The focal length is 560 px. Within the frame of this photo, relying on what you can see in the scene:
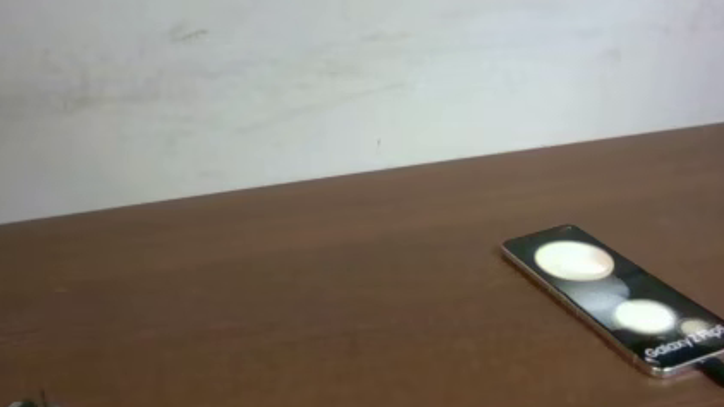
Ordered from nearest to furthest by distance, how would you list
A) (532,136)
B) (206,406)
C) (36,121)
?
1. (206,406)
2. (36,121)
3. (532,136)

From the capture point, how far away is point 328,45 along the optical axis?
575 millimetres

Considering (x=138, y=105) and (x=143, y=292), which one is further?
(x=138, y=105)

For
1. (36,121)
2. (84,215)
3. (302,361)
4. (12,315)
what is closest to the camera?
(302,361)

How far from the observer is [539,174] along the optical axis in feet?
1.98

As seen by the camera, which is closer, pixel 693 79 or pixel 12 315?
pixel 12 315

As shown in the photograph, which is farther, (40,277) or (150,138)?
(150,138)

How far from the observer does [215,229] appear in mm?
539

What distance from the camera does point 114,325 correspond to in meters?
0.41

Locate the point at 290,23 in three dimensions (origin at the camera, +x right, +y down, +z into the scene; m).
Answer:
(-0.072, -0.177, 0.559)

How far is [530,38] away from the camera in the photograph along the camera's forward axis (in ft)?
2.01

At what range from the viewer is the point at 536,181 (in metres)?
0.59

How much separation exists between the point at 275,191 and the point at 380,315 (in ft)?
0.83

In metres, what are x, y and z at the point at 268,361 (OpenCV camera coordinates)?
(-0.063, 0.106, 0.364)

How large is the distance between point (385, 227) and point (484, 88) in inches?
8.36

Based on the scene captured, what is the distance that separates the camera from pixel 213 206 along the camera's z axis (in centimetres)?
58.8

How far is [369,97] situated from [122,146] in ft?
0.88

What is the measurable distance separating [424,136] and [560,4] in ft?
0.62

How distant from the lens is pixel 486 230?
1.649ft

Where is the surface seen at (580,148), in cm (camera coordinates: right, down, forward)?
(24.7, -6.1, 66.0)

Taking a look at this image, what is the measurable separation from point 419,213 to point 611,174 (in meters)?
0.21

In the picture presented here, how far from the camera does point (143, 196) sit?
0.60 metres

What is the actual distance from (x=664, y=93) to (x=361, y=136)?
35.4 centimetres
